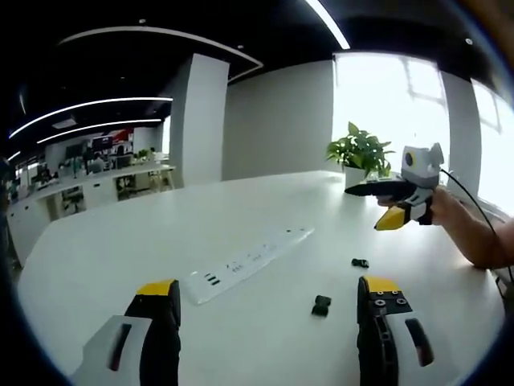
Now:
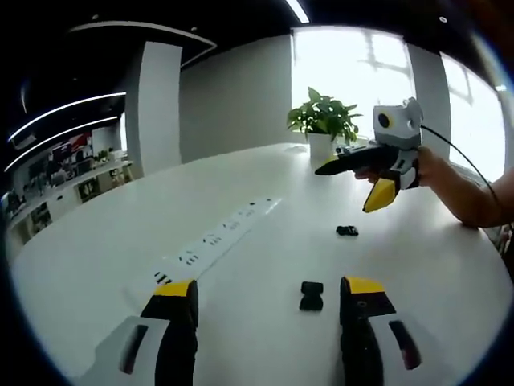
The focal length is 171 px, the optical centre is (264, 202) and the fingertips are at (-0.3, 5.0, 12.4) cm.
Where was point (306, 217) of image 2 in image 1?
[330, 247]
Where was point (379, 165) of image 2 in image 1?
[399, 197]
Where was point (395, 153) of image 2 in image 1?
[413, 188]
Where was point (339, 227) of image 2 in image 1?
[354, 259]
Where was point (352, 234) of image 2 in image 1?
[363, 266]
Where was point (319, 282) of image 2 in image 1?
[328, 297]
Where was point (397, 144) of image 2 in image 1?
[416, 181]
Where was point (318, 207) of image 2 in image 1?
[342, 239]
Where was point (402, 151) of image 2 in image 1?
[420, 188]
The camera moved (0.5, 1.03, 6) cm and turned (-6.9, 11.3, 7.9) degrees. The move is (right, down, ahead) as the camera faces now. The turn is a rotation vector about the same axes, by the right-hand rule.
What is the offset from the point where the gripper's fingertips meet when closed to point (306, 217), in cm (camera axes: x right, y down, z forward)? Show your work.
In image 1: (330, 247)
Lens distortion: too large to triangulate
Estimated depth: about 26.1 cm
Right of the camera = (x - centre x) * depth / focal length = (306 - 264) * 26.1 / 171 = 6.4 cm
Down from the camera = (y - centre y) * depth / focal length = (217 - 202) * 26.1 / 171 = 2.3 cm
Offset = (right, down, depth) - fingertips = (6.4, 2.3, 26.1) - (-0.3, 5.0, 12.4) = (6.7, -2.7, 13.7) cm
Between the fingers? no
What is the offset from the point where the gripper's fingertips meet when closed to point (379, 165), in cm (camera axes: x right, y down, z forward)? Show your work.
In image 1: (399, 197)
Lens distortion: too large to triangulate
Estimated depth: about 22.2 cm
Right of the camera: about 18.3 cm
Down from the camera: about -5.8 cm
Offset = (right, down, depth) - fingertips = (18.3, -5.8, 22.2) - (-0.3, 5.0, 12.4) = (18.6, -10.8, 9.8) cm
Between the fingers? no
